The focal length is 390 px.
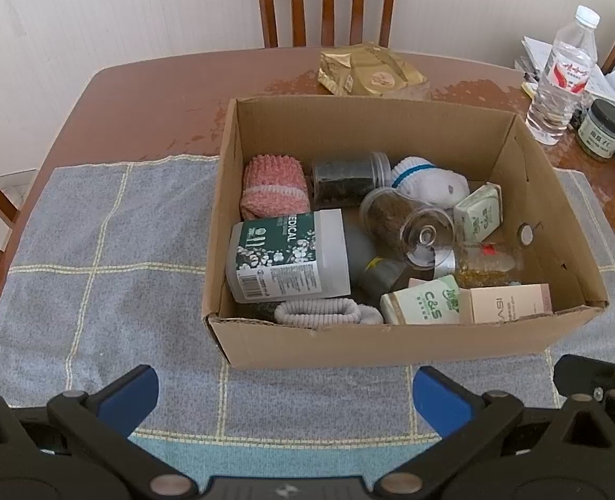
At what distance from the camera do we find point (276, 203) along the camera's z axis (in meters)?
0.351

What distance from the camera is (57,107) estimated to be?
1.141 metres

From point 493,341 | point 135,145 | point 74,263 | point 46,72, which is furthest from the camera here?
point 46,72

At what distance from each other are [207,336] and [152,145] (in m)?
0.269

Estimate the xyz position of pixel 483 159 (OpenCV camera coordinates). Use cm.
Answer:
(19.6, -10.3, 39.8)

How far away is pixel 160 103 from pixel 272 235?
1.170 ft

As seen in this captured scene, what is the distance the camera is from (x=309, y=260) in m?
0.254

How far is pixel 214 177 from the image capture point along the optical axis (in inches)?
16.20

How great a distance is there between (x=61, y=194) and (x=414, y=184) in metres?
0.402

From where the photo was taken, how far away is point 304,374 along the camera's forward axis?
11.97 inches

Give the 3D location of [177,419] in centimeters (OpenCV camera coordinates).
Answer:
(-10.2, 13.3, 27.8)

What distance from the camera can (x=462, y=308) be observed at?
27.4 centimetres

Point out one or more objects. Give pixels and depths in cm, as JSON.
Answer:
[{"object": "white canister", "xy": [288, 257], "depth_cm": 25.6}, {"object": "cardboard box", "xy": [396, 344], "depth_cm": 24.2}]

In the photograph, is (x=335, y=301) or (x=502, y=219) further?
(x=502, y=219)

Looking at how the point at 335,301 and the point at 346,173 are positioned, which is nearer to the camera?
the point at 335,301

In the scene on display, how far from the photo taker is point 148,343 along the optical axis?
1.010ft

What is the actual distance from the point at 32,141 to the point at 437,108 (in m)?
1.541

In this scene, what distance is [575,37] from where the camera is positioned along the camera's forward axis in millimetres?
356
